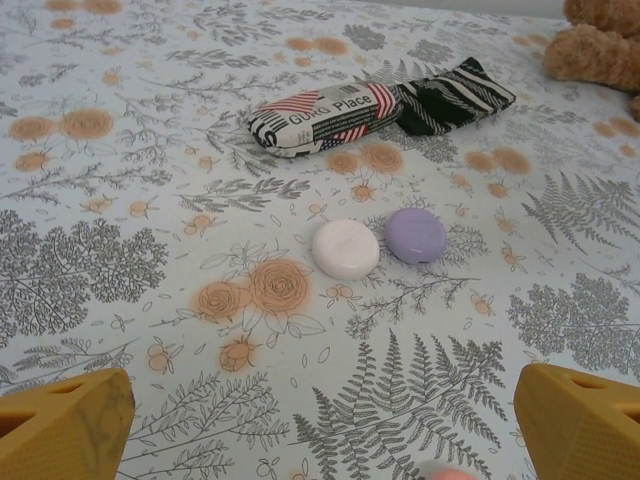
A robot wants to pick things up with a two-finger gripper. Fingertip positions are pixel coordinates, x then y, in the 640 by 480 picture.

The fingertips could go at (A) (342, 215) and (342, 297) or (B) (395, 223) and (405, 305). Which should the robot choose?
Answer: A

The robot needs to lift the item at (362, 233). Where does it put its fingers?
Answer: [[299, 235], [388, 273]]

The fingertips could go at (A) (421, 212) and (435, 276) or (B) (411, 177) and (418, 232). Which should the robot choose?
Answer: A

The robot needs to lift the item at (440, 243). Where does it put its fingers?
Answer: [[374, 218], [451, 265]]

